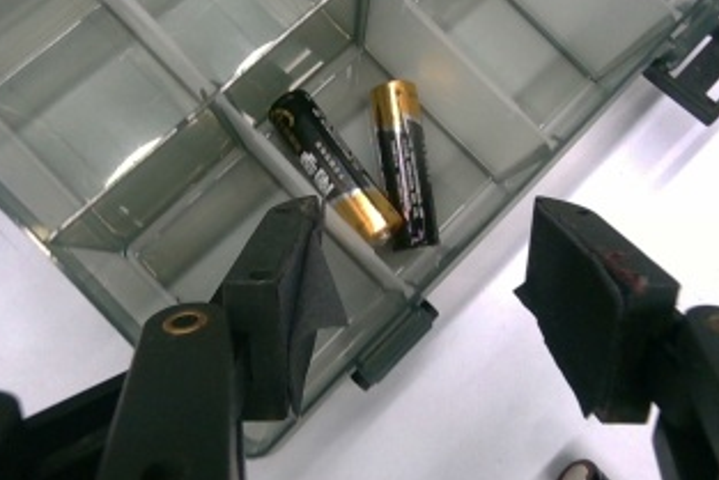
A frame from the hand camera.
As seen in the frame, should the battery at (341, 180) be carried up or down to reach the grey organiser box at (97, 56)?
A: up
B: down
A
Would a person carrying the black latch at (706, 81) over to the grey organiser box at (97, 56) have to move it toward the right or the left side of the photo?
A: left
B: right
A
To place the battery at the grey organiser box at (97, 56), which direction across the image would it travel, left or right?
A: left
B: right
A
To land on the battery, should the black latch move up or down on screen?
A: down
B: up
A
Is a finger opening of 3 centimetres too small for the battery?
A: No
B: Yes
A
